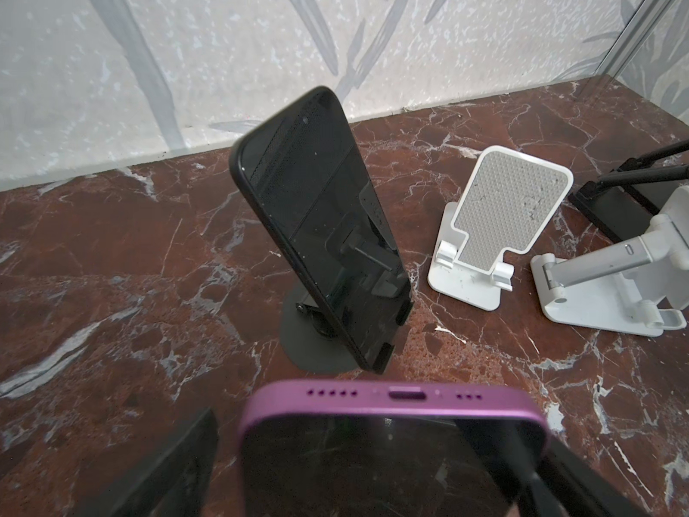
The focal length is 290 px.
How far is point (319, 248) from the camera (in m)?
0.141
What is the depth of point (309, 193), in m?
0.135
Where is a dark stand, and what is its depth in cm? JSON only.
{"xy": [621, 200], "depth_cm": 35.5}
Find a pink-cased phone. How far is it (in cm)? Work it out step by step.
Pixel: (285, 397)
Opposite edges: (244, 410), (536, 405)
Apparent span = sqrt((536 - 244)**2 + (410 - 405)**2) = 292 px
Actual span ~ 6.3 cm
Distance = focal length * actual span / apparent span = 290 * 6.3 / 292 = 6.3 cm
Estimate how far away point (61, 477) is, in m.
0.170
